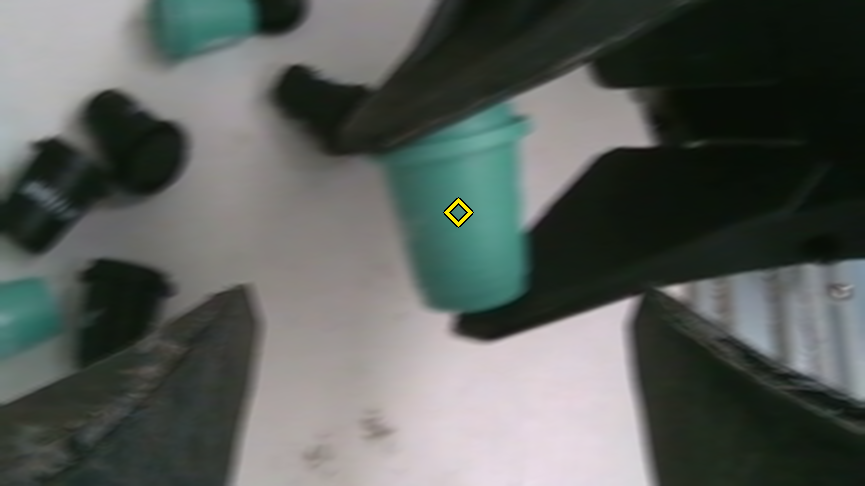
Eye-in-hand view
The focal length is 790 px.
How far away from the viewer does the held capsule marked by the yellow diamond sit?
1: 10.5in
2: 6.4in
2
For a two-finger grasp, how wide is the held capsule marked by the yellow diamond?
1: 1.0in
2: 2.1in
1
